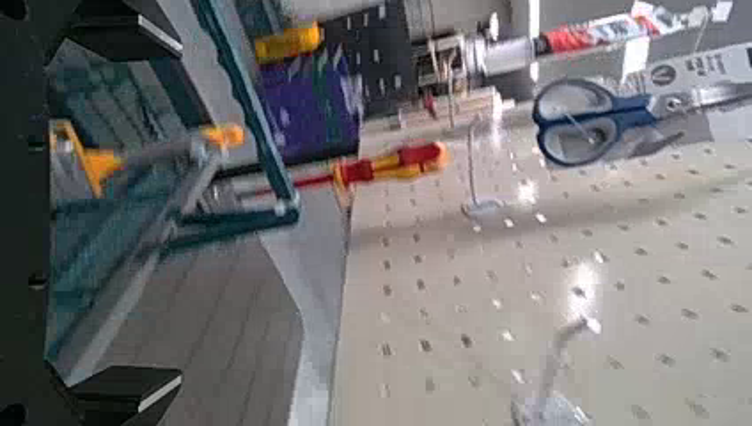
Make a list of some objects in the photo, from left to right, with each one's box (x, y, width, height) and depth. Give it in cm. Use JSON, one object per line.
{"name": "yellow cylindrical object", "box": [254, 23, 69, 41], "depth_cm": 272.4}
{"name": "purple box", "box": [262, 53, 98, 109], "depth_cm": 260.0}
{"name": "white pegboard", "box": [332, 117, 420, 309], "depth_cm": 28.9}
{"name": "white pegboard hook", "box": [461, 114, 41, 104], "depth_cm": 38.1}
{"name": "red white tube", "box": [486, 5, 239, 70], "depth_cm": 42.0}
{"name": "blue-handled scissors", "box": [532, 78, 220, 89], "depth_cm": 30.3}

